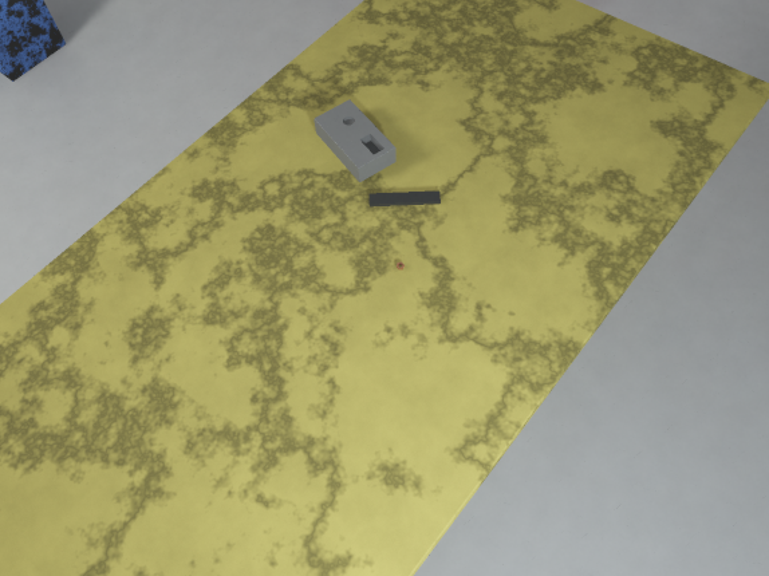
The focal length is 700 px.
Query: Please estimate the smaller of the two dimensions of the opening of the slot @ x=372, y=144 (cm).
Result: 2.0 cm
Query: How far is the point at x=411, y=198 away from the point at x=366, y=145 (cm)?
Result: 11.5 cm
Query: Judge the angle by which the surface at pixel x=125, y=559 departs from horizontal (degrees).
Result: 0 deg
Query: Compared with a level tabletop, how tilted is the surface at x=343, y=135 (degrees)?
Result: 0 deg
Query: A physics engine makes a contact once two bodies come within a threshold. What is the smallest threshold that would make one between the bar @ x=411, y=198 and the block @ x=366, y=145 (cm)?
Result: 2.9 cm
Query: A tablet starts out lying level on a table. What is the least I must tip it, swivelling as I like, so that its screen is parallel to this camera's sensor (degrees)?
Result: 29 deg
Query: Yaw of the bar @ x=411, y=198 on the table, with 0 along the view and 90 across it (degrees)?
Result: 89 deg
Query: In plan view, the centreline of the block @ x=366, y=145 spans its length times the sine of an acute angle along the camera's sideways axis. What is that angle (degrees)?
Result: 32 deg
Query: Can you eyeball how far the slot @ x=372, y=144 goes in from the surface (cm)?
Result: 1.6 cm
